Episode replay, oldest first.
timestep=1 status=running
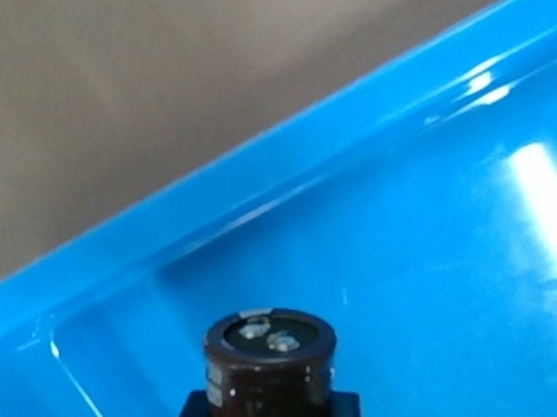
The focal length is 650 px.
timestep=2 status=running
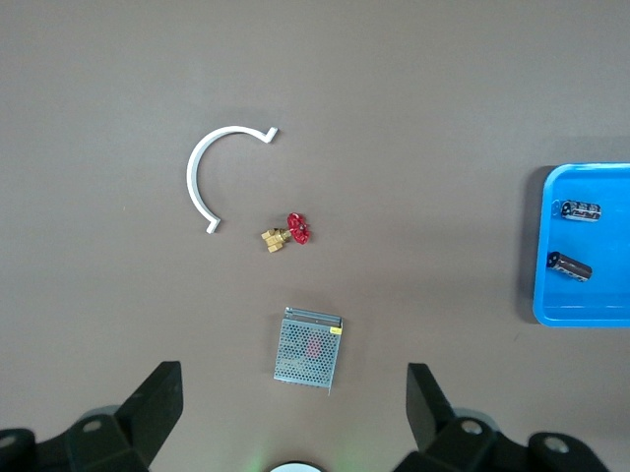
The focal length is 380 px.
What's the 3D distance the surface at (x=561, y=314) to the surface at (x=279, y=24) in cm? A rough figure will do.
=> 65cm
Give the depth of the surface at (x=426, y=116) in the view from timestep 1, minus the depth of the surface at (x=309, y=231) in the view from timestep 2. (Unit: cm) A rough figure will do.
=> -44cm
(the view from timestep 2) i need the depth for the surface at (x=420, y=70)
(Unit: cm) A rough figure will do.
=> 59cm
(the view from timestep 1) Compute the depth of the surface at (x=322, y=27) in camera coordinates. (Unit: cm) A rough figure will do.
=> 19cm
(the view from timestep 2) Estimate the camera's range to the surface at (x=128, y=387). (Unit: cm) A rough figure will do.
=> 70cm
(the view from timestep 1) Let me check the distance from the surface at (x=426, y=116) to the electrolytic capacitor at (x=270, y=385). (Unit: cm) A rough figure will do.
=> 10cm
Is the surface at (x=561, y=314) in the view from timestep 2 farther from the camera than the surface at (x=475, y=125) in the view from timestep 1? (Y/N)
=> Y
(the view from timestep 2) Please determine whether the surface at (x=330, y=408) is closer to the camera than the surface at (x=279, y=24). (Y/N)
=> N
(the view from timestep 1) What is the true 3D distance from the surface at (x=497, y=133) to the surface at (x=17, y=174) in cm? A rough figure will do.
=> 15cm
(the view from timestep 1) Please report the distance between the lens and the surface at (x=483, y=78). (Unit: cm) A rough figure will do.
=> 16cm
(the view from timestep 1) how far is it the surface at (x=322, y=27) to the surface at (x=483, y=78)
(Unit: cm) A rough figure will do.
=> 5cm
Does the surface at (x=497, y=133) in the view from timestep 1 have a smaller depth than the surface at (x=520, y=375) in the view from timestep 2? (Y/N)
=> Y
